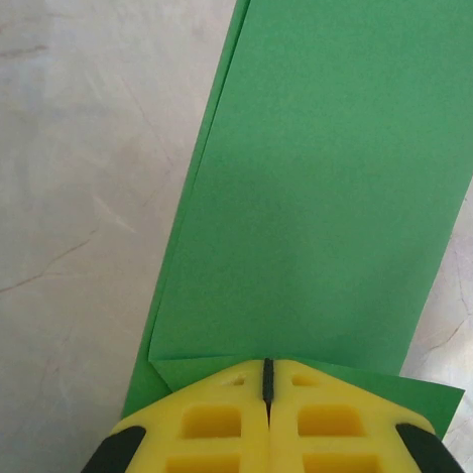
Going by the hand-eye camera, the hand must shift toward the paper at column 341, row 190 up.
Measured against the claw, the paper at column 341, row 190 lies right.
Counting only the direction the gripper points, the paper at column 341, row 190 is ahead of the jaw tips by 0.019 metres.
